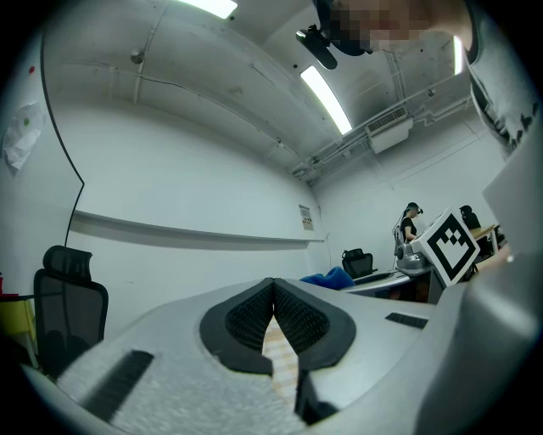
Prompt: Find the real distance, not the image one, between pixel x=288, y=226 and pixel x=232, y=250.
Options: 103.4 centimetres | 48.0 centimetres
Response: 103.4 centimetres

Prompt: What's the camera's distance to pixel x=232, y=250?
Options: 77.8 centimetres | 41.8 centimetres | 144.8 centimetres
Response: 144.8 centimetres

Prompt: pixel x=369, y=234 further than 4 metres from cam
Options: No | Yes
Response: No

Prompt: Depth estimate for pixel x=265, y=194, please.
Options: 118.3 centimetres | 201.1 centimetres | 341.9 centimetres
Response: 201.1 centimetres

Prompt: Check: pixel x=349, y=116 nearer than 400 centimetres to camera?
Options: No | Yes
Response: Yes

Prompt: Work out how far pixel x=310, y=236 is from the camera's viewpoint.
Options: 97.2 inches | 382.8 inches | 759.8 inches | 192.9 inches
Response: 97.2 inches

